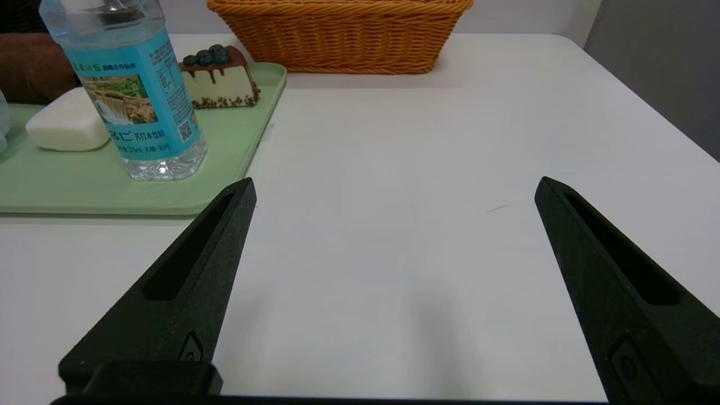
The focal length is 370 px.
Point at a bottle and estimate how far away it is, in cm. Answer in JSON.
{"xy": [108, 32], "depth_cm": 21.7}
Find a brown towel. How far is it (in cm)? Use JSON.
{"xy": [38, 77], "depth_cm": 36.6}
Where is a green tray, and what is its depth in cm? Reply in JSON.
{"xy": [53, 181], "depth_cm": 29.3}
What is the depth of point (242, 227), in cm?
10.9
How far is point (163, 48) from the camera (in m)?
0.25
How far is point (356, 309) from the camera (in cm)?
20.6
